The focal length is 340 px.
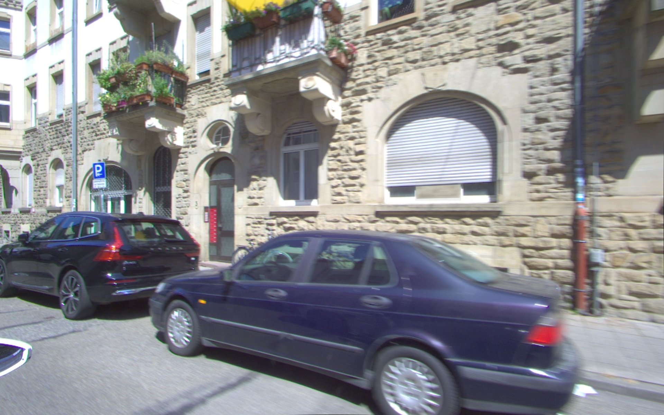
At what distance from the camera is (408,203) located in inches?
279

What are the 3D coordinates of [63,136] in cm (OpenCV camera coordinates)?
(-1167, -325, 1475)

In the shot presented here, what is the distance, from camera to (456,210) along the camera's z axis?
623 cm

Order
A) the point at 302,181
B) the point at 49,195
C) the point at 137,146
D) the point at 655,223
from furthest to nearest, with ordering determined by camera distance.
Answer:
the point at 49,195 > the point at 137,146 > the point at 302,181 > the point at 655,223

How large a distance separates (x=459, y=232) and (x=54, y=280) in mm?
6928

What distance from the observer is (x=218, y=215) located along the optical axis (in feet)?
32.9

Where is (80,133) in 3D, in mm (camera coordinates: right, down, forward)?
(-10438, -3193, 14033)

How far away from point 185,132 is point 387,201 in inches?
270

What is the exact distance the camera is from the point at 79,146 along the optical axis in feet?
46.0

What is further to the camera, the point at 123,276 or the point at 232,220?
the point at 232,220

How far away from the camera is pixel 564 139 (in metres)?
5.50

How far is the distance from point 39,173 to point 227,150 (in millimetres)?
12590

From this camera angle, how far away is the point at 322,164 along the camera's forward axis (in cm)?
788

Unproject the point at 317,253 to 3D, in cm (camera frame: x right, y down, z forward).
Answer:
(-14, 35, 312)

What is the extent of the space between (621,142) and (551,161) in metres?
0.90

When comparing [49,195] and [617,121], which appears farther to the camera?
[49,195]

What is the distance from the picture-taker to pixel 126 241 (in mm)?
5067

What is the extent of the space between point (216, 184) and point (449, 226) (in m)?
6.93

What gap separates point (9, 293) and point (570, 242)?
10181 millimetres

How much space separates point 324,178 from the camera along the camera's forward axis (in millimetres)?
7874

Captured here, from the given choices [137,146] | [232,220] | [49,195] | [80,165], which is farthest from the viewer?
[49,195]

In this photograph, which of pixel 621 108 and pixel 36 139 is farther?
pixel 36 139

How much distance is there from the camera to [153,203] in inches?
459
